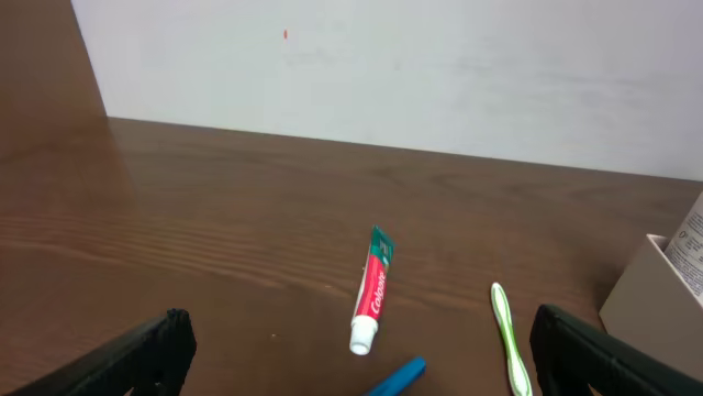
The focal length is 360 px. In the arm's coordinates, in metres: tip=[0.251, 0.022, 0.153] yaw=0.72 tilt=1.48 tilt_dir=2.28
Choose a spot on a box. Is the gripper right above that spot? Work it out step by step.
Box: pixel (653, 308)
Going straight down, the gripper lands: below the image
Gap right in the image ≈ 0.221 m
Gap up in the image ≈ 0.111 m
Image right, in the arm's axes = (cos(yaw), sin(yaw)) = (cos(0.72), sin(0.72)) = (0.752, 0.659)
Image up, in the arm's axes = (-sin(yaw), cos(yaw)) = (-0.659, 0.752)
Move = gap right * image right + gap up * image up = 0.221 * (0.752, 0.659) + 0.111 * (-0.659, 0.752) = (0.093, 0.229) m
Goal = tip + move = (0.251, 0.022) + (0.093, 0.229) = (0.344, 0.251) m
Length of the move = sqrt(0.093^2 + 0.229^2) = 0.247 m
Lined up (within 0.02 m)? 0.247 >= 0.02, so no
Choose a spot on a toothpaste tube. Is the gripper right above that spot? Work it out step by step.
Toothpaste tube: pixel (371, 290)
Going straight down, the gripper lands: below the image
Gap right in the image ≈ 0.027 m
Gap up in the image ≈ 0.158 m
Image right, in the arm's axes = (cos(yaw), sin(yaw)) = (cos(0.72), sin(0.72)) = (0.752, 0.659)
Image up, in the arm's axes = (-sin(yaw), cos(yaw)) = (-0.659, 0.752)
Move = gap right * image right + gap up * image up = 0.027 * (0.752, 0.659) + 0.158 * (-0.659, 0.752) = (-0.084, 0.137) m
Goal = tip + move = (0.251, 0.022) + (-0.084, 0.137) = (0.167, 0.159) m
Length of the move = sqrt((-0.084)^2 + 0.137^2) = 0.161 m
Lined up (within 0.02 m)? 0.161 >= 0.02, so no
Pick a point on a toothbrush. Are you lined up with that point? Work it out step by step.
Toothbrush: pixel (499, 311)
Going straight down, the gripper lands: below the image
Gap right in the image ≈ 0.140 m
Gap up in the image ≈ 0.152 m
Image right, in the arm's axes = (cos(yaw), sin(yaw)) = (cos(0.72), sin(0.72)) = (0.752, 0.659)
Image up, in the arm's axes = (-sin(yaw), cos(yaw)) = (-0.659, 0.752)
Move = gap right * image right + gap up * image up = 0.140 * (0.752, 0.659) + 0.152 * (-0.659, 0.752) = (0.005, 0.207) m
Goal = tip + move = (0.251, 0.022) + (0.005, 0.207) = (0.256, 0.229) m
Length of the move = sqrt(0.005^2 + 0.207^2) = 0.207 m
Lined up (within 0.02 m)? 0.207 >= 0.02, so no
